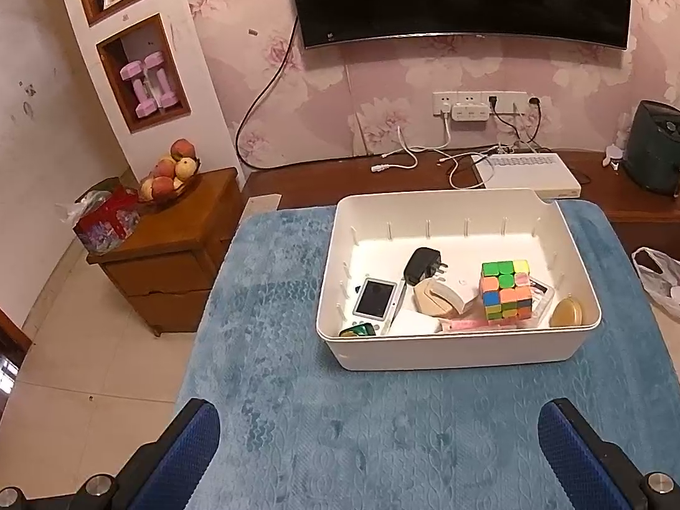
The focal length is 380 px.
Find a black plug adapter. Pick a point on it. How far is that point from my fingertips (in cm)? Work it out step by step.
Where the fingertips would meet: pixel (373, 392), depth ≈ 13.1 cm
Black plug adapter: pixel (422, 264), depth ≈ 51.6 cm
Ahead = object depth - fingertip depth = 51.6 - 13.1 = 38.5 cm
Right of the fingertips ≈ 6.5 cm
Down from the fingertips ≈ -7.3 cm
Distance = √(ahead² + right² + down²) = √(38.5² + 6.5² + (-7.3)²) = 39.7 cm
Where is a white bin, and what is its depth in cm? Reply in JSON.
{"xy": [458, 353], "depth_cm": 40.1}
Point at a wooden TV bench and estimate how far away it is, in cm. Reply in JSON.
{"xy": [654, 207], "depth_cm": 101.8}
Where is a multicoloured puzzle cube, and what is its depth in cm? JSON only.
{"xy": [506, 291], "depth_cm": 39.7}
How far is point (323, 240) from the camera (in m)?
0.607
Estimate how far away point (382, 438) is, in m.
0.390
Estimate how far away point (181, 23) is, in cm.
83.8
